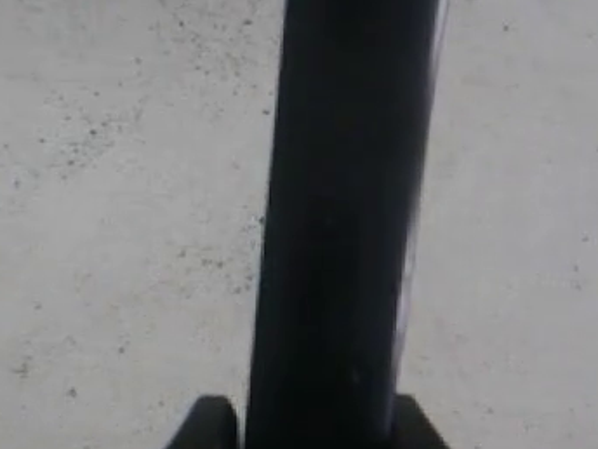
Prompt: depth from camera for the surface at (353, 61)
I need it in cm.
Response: 8.9 cm

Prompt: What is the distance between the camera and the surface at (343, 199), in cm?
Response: 9.1 cm

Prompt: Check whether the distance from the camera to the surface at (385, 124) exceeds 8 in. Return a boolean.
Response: false

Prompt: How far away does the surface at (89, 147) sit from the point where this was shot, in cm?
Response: 19.0 cm

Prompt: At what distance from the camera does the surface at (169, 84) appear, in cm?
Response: 18.6 cm

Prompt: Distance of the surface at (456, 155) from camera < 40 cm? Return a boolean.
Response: true

